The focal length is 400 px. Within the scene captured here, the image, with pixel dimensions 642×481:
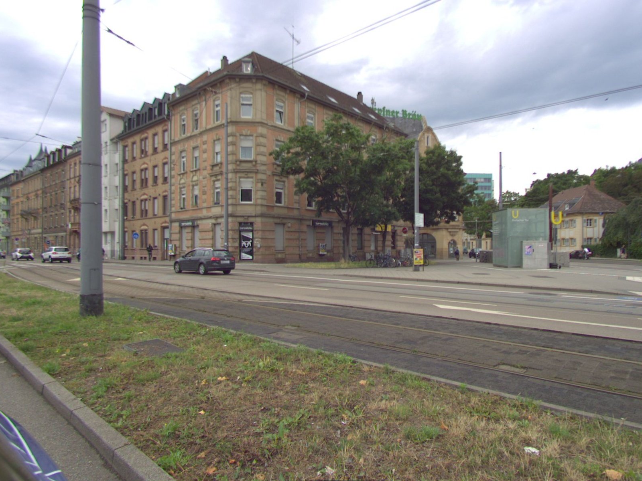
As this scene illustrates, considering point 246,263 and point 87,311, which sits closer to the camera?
point 87,311

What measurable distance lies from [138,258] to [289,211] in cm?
2037

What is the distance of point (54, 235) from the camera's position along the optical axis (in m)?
66.8

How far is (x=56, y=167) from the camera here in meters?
66.6

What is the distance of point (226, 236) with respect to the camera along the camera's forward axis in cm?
3272

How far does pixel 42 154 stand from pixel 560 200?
9909 cm

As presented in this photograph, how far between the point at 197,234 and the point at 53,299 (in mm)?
27830

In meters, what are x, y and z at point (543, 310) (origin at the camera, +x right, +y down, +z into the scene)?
(5.32, 1.64, 9.38)

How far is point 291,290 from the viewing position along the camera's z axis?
14.3 meters

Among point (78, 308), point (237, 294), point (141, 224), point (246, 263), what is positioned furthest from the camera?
point (141, 224)

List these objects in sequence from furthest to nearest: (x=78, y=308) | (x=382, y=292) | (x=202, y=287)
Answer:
1. (x=202, y=287)
2. (x=382, y=292)
3. (x=78, y=308)

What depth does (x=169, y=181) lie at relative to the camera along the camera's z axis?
134ft

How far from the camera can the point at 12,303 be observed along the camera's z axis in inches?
407

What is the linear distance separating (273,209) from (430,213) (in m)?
14.8

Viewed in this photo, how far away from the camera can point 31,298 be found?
11.3 metres

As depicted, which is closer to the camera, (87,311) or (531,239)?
(87,311)

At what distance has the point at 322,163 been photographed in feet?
86.5

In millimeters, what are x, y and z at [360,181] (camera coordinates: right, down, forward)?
(2861, -4132, 28595)

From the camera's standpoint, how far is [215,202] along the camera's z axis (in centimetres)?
3565

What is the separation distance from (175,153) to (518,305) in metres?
37.2

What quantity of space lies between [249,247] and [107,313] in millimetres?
25349

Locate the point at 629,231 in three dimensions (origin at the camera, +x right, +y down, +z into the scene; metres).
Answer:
(44.02, -1.33, 55.29)

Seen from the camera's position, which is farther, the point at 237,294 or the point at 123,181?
the point at 123,181
